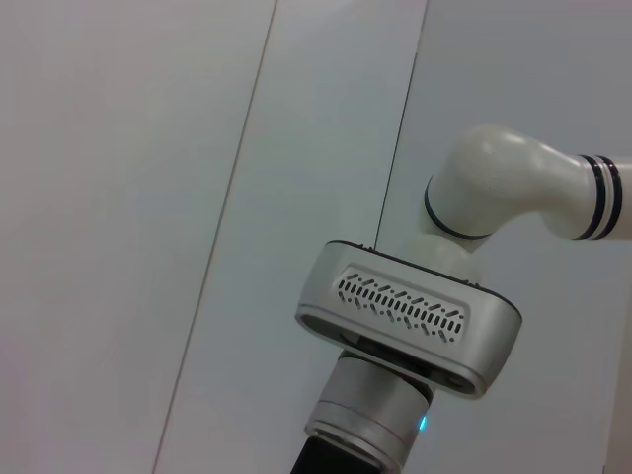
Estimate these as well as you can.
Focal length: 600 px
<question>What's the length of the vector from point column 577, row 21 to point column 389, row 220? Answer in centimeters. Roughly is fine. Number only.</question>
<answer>42</answer>
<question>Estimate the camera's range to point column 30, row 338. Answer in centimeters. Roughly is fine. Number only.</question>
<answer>52</answer>
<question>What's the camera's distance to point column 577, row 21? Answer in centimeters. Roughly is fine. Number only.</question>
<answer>94</answer>
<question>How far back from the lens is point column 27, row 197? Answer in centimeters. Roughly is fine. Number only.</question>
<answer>51</answer>
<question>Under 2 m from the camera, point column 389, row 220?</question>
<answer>Yep.</answer>
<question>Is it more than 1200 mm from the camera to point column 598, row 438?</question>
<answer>Nope.</answer>
